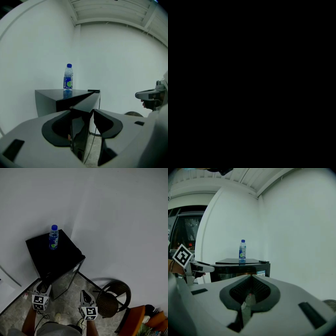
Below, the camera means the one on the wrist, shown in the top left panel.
Between the point at (x=92, y=42) and the point at (x=51, y=65), which is at greater depth? the point at (x=92, y=42)
Looking at this photo, what's the depth of the point at (x=108, y=108)? 73.1 cm
closest to cam between the point at (x=82, y=60) and the point at (x=38, y=78)? the point at (x=38, y=78)
Guess how far the point at (x=64, y=68) is from the lens. 67.1 cm
From this vantage point, how far off is the point at (x=62, y=59)? 60.5 cm
distance from the point at (x=82, y=60) to the point at (x=51, y=65)? 55.4 cm
